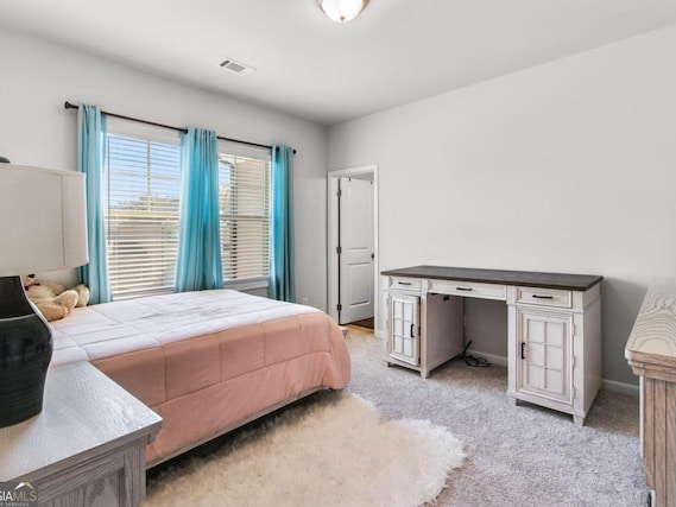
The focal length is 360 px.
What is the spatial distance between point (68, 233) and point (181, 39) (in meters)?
2.29

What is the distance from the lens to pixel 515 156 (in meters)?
3.06

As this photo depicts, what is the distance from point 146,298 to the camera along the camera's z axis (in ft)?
9.64

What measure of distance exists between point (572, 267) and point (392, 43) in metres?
2.20

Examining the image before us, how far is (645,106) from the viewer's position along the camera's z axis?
2464 mm

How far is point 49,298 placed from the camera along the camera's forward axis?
2.47m

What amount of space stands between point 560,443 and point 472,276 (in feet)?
3.91

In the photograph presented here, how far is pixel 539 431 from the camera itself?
214 centimetres

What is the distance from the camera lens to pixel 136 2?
218cm

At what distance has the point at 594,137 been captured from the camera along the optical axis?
2.66 metres

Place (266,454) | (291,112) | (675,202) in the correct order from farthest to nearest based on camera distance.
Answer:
(291,112), (675,202), (266,454)

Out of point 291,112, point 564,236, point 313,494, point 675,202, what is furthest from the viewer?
point 291,112

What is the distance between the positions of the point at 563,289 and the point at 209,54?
303cm

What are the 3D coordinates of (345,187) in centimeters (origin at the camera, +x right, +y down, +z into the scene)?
(10, -87, 466)

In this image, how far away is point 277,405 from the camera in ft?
7.36

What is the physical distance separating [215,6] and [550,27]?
2.19m

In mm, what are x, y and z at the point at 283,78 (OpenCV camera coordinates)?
(-488, -1568, 3217)

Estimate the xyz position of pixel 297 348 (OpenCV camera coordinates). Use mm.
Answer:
(-260, 616, 2322)

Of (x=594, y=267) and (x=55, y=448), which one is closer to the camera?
(x=55, y=448)

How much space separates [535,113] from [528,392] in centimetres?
220

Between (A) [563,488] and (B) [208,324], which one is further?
(B) [208,324]

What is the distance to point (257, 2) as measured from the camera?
2.15m

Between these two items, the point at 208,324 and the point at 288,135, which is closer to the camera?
the point at 208,324
